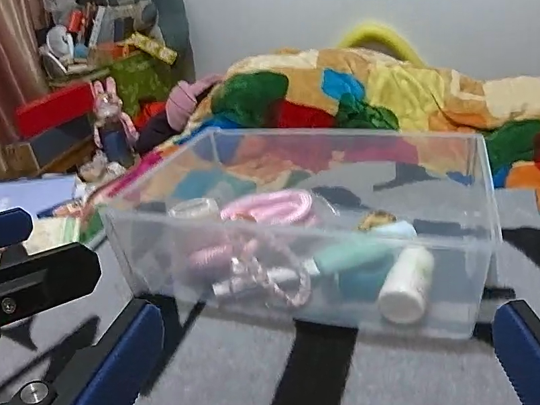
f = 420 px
Q: Of left or right, which half of the picture lacks the white bottle at column 402, row 299?
A: left
Q: What sign is the white bottle at column 402, row 299's horizontal offset from centre if rightward counts as positive, positive or negative?
A: positive
